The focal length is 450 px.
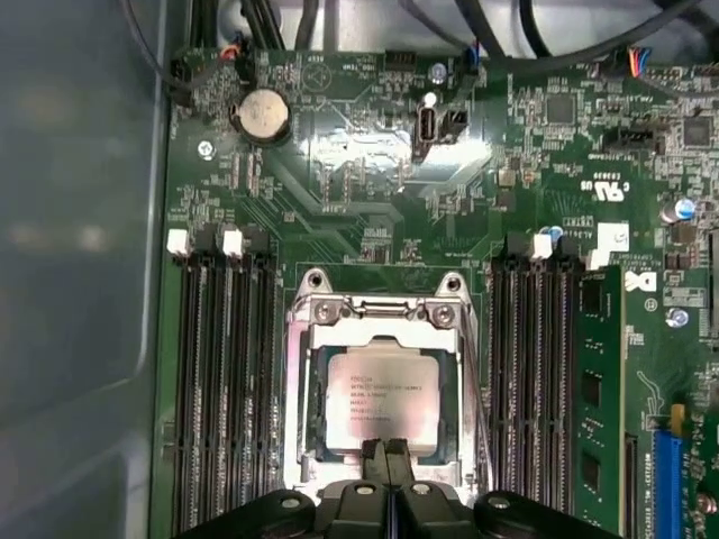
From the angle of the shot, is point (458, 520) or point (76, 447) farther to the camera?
point (76, 447)

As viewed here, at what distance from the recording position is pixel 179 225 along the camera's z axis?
18.1 cm

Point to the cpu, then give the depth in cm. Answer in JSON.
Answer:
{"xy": [376, 395], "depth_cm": 17.1}

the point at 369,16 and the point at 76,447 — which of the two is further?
the point at 369,16

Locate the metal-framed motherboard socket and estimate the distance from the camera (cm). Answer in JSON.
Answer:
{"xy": [309, 387], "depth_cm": 17.6}

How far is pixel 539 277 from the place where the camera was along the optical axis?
17.6cm

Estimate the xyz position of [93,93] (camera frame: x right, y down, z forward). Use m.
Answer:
(-0.081, -0.056, 0.135)

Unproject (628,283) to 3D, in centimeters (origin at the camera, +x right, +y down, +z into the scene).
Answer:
(11.2, 0.3, 18.2)

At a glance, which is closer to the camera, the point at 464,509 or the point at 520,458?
the point at 464,509

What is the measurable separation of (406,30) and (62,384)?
19.2 centimetres

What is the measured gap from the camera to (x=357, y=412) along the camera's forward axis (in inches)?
6.71

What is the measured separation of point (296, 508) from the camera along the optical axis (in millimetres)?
102

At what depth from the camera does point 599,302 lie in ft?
0.526

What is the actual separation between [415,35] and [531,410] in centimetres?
17.0

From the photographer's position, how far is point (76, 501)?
0.443ft

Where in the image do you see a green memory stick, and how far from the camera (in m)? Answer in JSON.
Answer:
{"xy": [592, 393], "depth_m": 0.162}

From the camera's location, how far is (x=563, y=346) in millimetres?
176

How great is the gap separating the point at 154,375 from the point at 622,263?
0.196 metres

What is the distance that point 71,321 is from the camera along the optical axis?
0.128 metres

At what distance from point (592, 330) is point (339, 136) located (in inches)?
4.89
